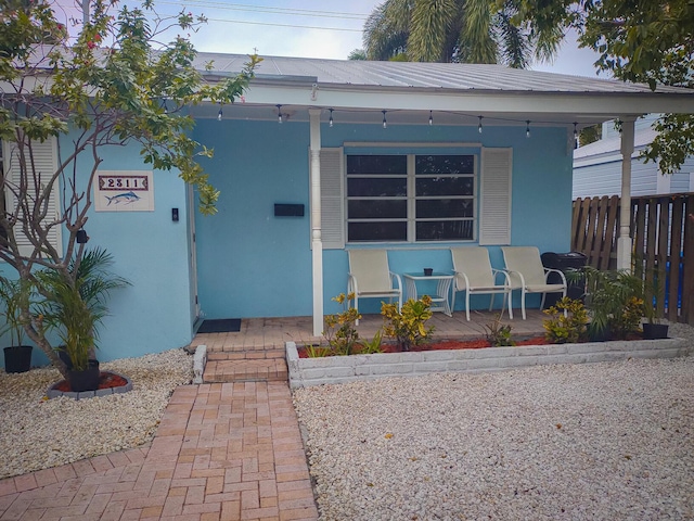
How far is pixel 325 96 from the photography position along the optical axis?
16.4 ft

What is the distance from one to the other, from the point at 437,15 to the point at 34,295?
11897 millimetres

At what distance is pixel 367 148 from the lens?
22.2 ft

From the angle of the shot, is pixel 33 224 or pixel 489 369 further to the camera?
pixel 489 369

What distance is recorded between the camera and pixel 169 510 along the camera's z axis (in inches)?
107

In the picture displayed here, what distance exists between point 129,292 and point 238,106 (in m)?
2.32

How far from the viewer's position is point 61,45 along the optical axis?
13.6 feet

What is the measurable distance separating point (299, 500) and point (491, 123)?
18.4ft

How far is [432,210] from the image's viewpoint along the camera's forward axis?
23.2 feet

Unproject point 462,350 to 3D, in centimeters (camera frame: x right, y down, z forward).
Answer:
(110, 85, 498)

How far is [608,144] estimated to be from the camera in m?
12.6

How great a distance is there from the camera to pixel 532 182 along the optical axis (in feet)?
23.7

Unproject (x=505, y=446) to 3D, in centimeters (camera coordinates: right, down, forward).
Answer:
(102, 119, 337)

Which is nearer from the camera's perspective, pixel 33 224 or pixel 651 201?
pixel 33 224

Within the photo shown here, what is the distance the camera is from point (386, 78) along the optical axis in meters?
6.05

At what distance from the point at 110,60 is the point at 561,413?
406 centimetres

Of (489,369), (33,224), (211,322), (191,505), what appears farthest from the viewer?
(211,322)

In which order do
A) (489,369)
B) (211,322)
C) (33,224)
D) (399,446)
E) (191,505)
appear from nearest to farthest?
(191,505) < (399,446) < (33,224) < (489,369) < (211,322)

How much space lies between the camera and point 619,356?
5297 mm

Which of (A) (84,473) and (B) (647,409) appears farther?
(B) (647,409)

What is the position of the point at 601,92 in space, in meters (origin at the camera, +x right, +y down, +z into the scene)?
(2.66, -1.75, 5.48)

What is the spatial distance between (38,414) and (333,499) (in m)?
2.54

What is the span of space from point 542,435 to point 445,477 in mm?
927
